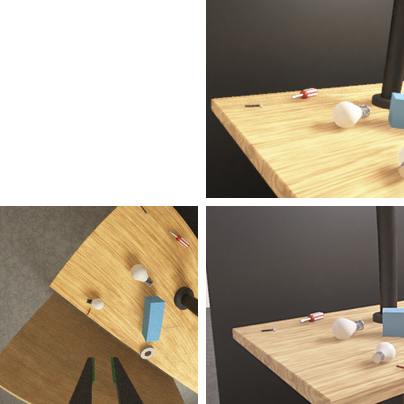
[INFO] Distance (the bulb at x=96, y=303, the bolt at x=144, y=210): 0.339m.
[INFO] depth reading for the block at x=152, y=318: 0.409m.
[INFO] distance camera to point x=7, y=290: 1.045m.
[INFO] camera-to-bulb at x=96, y=303 distance: 0.415m.
[INFO] point x=174, y=332 camera distance: 0.506m.
[INFO] lens-to-screwdriver at x=180, y=240 distance: 0.347m.
[INFO] which nearer point x=96, y=218 vs the bolt at x=144, y=210: The bolt at x=144, y=210.
[INFO] point x=65, y=403 or point x=192, y=309 in front: Point x=192, y=309.
